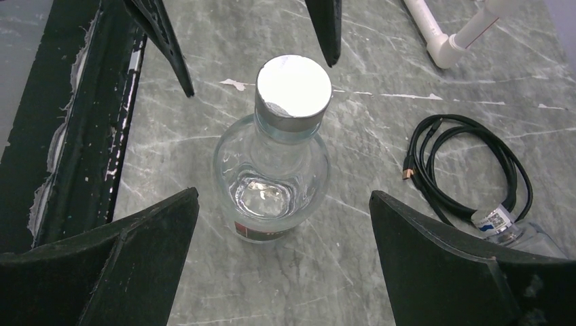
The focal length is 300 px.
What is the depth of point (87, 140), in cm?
33.9
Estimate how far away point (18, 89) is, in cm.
34.5
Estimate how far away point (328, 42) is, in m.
0.183
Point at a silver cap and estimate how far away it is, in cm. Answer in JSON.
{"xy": [293, 79], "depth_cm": 12.6}
